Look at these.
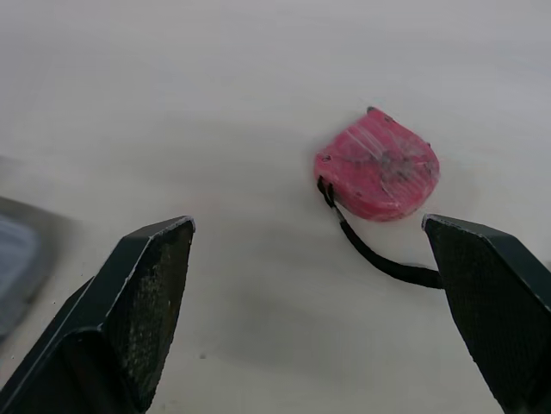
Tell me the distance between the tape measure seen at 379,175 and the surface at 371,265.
roughly 1.8 inches
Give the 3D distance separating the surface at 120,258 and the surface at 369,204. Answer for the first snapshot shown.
roughly 4.9 inches
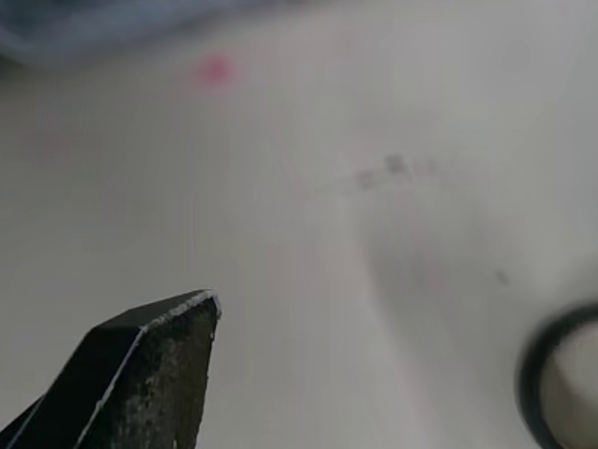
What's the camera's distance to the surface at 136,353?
roughly 2.7 inches
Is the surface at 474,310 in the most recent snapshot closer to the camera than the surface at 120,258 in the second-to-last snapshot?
no
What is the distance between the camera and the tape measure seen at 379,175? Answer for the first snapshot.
roughly 6.9 inches
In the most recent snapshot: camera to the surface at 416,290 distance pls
roughly 5.9 inches
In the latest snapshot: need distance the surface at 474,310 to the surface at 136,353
roughly 4.0 inches
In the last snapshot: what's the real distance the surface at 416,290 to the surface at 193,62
roughly 3.1 inches
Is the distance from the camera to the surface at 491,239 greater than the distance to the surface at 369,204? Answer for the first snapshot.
no
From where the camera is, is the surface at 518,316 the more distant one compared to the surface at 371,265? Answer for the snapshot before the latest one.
no
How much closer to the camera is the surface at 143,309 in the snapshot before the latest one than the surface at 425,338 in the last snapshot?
3.3 inches
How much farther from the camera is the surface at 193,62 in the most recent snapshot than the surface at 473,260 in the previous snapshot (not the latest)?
3.2 inches
